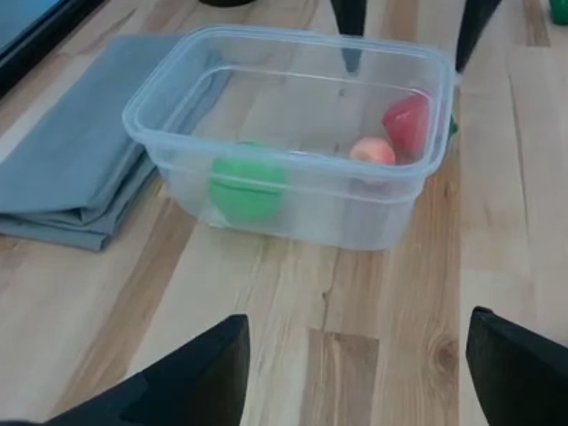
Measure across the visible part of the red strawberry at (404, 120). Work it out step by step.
True size ≈ 3.5 cm
Edges: (403, 150), (406, 97)
Size in pixels = √((406 - 403)² + (150 - 97)²) = 53 px
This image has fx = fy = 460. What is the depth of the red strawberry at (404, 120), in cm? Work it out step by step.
Depth = focal length × true size / size in pixels = 460 × 3.5 / 53 = 30.4 cm
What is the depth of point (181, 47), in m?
0.291
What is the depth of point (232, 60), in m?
0.317
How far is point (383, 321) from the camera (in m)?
0.265
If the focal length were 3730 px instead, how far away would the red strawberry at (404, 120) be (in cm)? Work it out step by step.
Depth = focal length × true size / size in pixels = 3730 × 3.5 / 53 = 246.3 cm
